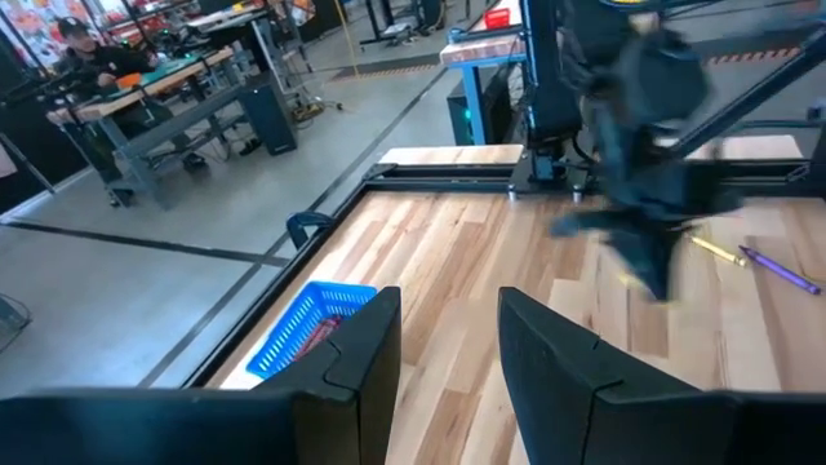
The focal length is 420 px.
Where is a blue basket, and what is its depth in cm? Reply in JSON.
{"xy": [328, 299], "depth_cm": 58.5}
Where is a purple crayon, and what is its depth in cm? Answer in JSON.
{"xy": [755, 256], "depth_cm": 50.1}
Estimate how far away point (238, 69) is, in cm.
374.3
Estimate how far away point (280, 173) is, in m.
3.359
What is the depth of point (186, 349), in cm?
193.1
